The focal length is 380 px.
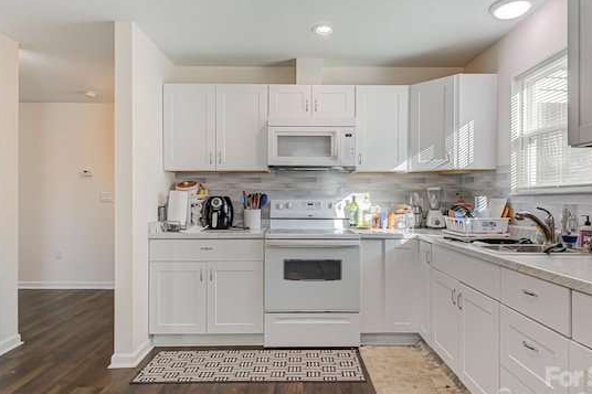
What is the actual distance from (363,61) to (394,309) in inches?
86.7

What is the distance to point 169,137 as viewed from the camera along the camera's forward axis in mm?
3375

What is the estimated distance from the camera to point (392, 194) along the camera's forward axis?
3656mm

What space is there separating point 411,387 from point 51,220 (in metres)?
4.76

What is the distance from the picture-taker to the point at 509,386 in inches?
67.3

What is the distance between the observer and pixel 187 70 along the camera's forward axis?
12.1 ft

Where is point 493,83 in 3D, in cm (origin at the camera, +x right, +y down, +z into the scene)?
(159, -92, 302)

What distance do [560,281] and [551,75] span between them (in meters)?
1.64

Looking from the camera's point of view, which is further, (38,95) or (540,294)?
(38,95)

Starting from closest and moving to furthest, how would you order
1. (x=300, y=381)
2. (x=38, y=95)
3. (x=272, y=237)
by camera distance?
(x=300, y=381), (x=272, y=237), (x=38, y=95)

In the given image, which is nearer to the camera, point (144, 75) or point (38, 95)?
point (144, 75)

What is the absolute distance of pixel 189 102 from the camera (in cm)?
338

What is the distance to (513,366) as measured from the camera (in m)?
1.68

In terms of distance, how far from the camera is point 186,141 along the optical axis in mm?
3389

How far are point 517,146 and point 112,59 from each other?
137 inches

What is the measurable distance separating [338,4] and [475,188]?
1967 millimetres

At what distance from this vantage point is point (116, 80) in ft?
8.95

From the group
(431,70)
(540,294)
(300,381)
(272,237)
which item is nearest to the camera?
(540,294)

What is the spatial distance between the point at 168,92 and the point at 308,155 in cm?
135

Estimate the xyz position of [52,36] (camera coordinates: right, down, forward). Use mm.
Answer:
(-1894, -1247, 3010)

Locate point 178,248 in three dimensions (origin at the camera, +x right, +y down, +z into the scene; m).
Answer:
(-0.93, 0.41, 3.04)

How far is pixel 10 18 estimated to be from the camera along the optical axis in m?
2.70

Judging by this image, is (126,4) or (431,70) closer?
(126,4)
